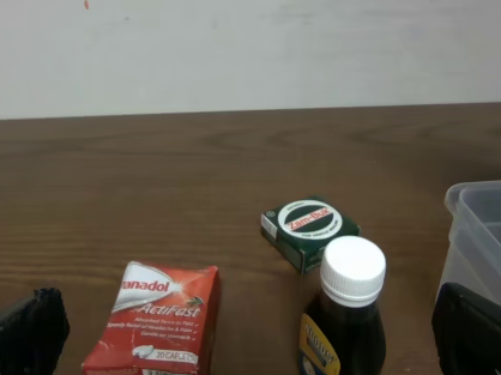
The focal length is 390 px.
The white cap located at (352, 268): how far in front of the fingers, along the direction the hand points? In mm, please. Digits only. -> 72
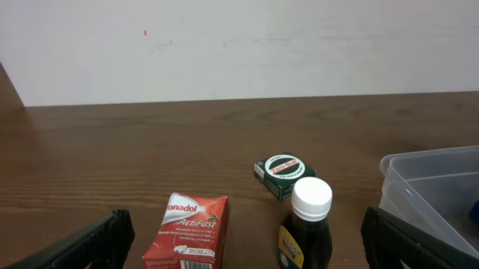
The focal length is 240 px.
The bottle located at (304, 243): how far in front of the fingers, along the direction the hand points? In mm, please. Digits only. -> 68
